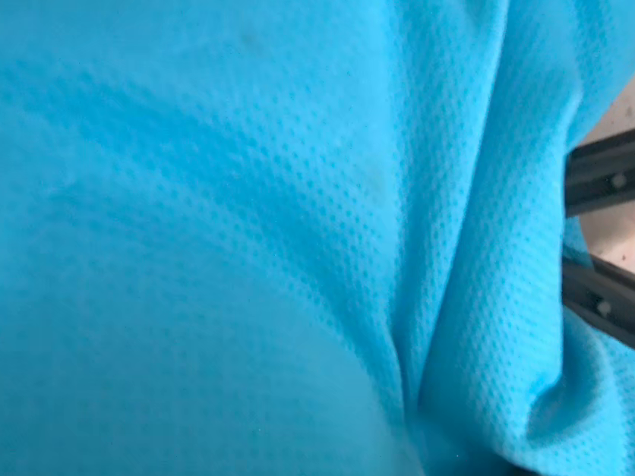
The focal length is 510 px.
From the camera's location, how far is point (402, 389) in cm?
8.8

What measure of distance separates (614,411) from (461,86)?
0.209 feet

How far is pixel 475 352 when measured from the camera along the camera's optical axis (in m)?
0.08

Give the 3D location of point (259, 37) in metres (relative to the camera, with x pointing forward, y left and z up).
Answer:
(0.071, 0.007, 0.026)

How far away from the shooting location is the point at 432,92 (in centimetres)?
7.8

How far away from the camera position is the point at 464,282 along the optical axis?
8.4cm

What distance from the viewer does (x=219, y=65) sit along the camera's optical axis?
0.231ft

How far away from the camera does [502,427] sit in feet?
0.27

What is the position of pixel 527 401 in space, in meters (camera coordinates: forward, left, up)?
(0.085, -0.036, -0.026)

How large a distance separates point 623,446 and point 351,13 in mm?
87

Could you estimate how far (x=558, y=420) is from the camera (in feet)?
0.28

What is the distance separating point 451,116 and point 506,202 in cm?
1.7

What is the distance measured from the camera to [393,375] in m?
0.09

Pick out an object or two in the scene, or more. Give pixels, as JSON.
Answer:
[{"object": "gathered cloth", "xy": [83, 241]}]
